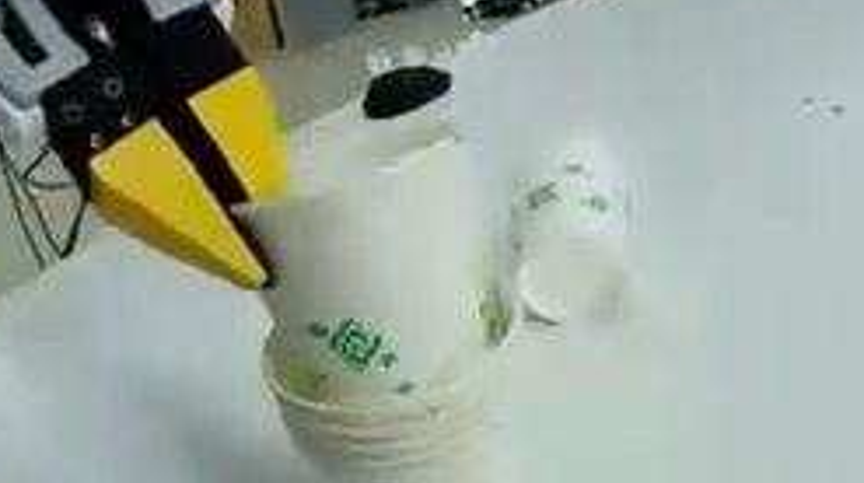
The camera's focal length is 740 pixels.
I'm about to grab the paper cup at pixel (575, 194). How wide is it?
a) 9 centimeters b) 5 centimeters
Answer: b
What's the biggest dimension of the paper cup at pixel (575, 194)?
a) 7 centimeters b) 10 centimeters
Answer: b
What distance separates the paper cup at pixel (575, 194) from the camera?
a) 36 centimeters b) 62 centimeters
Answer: a
